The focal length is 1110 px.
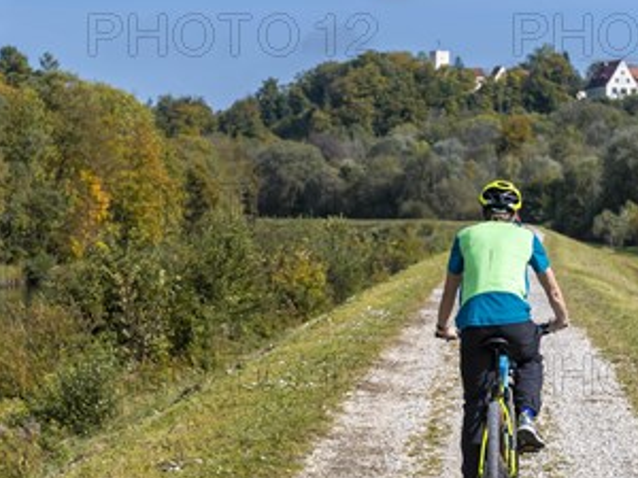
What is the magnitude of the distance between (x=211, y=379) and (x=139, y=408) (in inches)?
49.2

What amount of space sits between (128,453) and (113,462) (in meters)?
0.39

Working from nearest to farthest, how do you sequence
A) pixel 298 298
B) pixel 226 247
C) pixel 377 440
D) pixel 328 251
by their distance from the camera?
pixel 377 440, pixel 226 247, pixel 298 298, pixel 328 251

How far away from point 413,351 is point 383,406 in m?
5.50

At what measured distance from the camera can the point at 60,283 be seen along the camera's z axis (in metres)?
25.1

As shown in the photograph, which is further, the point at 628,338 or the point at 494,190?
the point at 628,338

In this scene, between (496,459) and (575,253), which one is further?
(575,253)

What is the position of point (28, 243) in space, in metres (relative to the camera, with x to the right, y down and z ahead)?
(-19.78, 0.30, 75.30)

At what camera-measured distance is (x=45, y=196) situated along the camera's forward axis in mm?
76265

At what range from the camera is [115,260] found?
2230cm

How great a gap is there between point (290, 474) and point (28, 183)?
7067 centimetres

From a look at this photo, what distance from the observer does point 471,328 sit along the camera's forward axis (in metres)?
7.89

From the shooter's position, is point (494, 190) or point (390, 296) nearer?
point (494, 190)

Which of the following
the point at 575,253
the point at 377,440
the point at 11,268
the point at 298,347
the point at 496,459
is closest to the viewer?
the point at 496,459

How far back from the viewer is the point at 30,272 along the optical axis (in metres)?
71.7

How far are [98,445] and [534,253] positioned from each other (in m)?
7.38

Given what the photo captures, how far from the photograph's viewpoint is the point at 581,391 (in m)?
15.2

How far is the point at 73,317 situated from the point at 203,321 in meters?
2.91

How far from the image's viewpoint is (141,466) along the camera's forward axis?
34.7 ft

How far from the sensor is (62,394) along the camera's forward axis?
16702 mm

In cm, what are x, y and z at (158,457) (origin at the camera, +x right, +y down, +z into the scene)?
(-160, 218, 1098)

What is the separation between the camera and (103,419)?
649 inches

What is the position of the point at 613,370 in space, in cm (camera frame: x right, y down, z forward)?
(453, 203, 1714)
